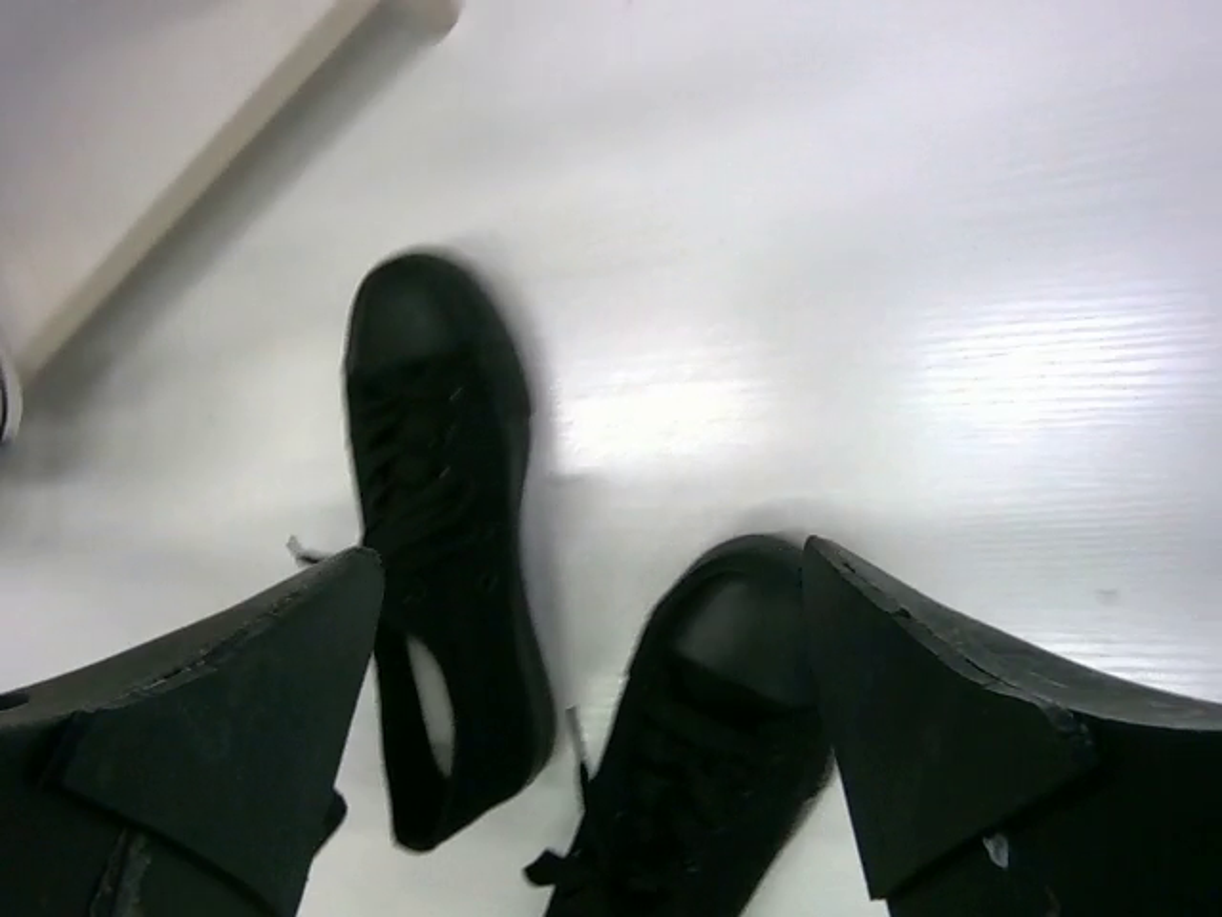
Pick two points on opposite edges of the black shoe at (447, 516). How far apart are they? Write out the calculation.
Real size ~ 24.7 cm
Edges: (428, 255), (470, 822)
Size in pixels = sqrt((470 - 428)**2 + (822 - 255)**2) = 569 px
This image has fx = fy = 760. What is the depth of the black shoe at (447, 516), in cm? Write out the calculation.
Depth = focal length * real size / size in pixels = 760 * 24.7 / 569 = 33.0 cm
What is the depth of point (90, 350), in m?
0.445
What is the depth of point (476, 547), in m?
0.320
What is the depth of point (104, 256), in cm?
35.2
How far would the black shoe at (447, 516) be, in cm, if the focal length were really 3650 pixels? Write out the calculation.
Depth = focal length * real size / size in pixels = 3650 * 24.7 / 569 = 158.4 cm
